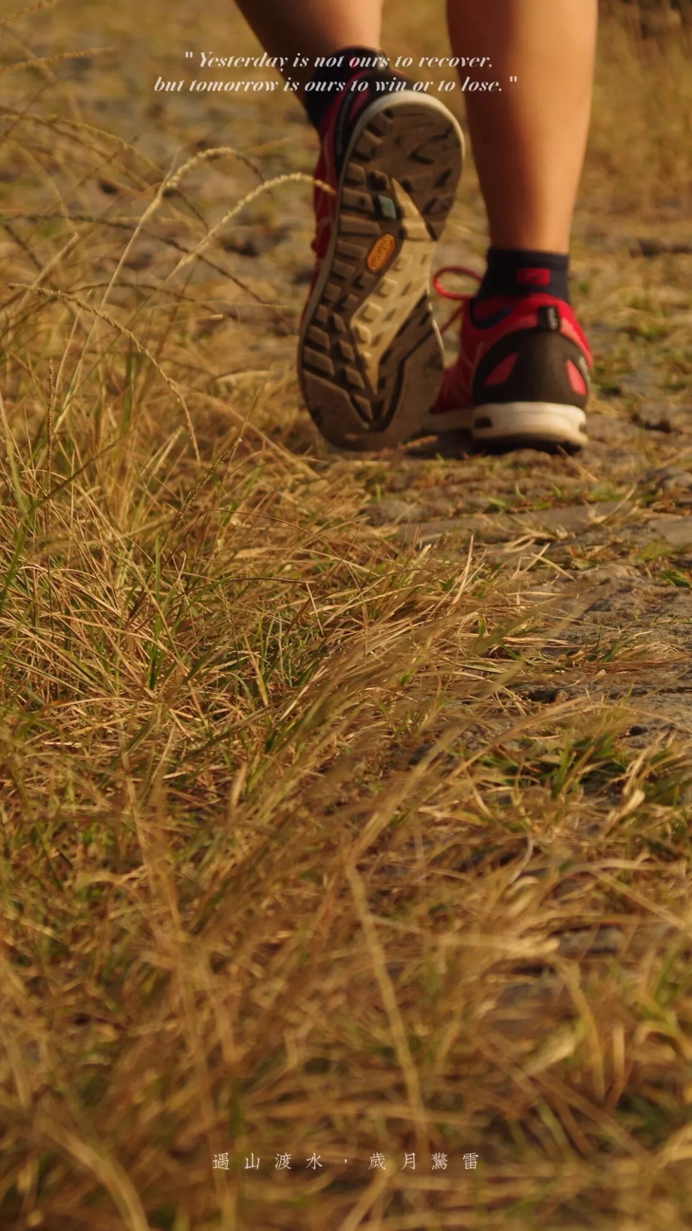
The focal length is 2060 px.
**Question:** What's the camera's distance to the red hiking shoe at [376, 264]? Give it in m. A rough figure will do. Just the number.
**Answer:** 1.4

**Question:** Please work out how wide the red shoe upper at [509, 348] is. Give it in m. A rough figure will do. Just the number.
**Answer:** 0.1

**Question:** What's the range from the camera to the red shoe upper at [509, 348]? Give it in m. A rough figure will do. Just the number.
**Answer:** 1.5

